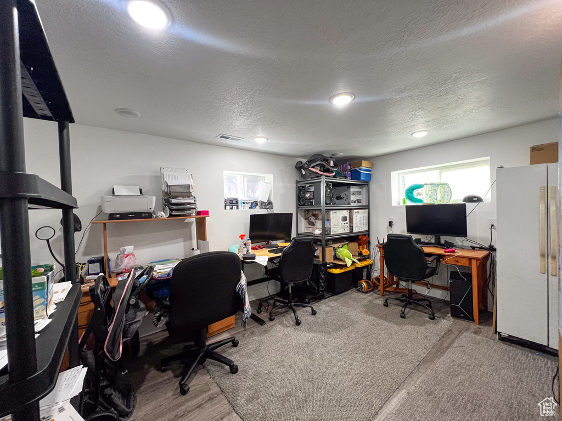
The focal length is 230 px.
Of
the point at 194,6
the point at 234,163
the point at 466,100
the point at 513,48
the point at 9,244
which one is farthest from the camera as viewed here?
the point at 234,163

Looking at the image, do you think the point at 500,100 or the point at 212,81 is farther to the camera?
the point at 500,100

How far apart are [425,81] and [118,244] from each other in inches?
128

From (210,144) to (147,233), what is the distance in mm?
1406

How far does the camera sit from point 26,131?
2.20 metres

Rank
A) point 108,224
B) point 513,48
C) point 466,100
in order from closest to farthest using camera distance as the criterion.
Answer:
point 513,48 < point 466,100 < point 108,224

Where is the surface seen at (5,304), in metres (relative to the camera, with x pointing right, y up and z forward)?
(-0.37, -0.13, 0.31)

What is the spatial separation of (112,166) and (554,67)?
3822 mm

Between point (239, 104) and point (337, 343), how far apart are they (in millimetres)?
2488

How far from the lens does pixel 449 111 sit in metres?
2.24

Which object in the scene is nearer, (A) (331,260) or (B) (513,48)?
(B) (513,48)

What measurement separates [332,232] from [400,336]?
1.73 meters

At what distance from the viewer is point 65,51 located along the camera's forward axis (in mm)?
1316

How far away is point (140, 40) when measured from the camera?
49.3 inches

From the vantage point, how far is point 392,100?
1982 mm

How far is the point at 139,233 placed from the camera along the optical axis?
2.69 meters

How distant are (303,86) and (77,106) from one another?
191 cm

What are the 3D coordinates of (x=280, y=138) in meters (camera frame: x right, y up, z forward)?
(-0.01, 0.94, 3.06)

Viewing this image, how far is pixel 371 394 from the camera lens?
173cm

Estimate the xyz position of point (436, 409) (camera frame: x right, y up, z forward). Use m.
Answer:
(1.06, -1.36, 1.60)

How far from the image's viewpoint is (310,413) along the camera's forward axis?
158cm

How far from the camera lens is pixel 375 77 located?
64.5 inches

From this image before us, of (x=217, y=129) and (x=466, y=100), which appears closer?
(x=466, y=100)
